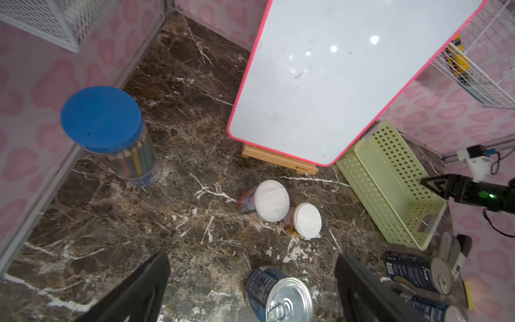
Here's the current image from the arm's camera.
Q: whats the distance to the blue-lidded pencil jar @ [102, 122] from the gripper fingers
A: Roughly 0.194 metres.
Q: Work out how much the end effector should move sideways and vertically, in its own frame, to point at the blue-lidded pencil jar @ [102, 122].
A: 0.150 metres left, 0.038 metres up.
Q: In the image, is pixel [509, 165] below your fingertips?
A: No.
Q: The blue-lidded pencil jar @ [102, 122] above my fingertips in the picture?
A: Yes.
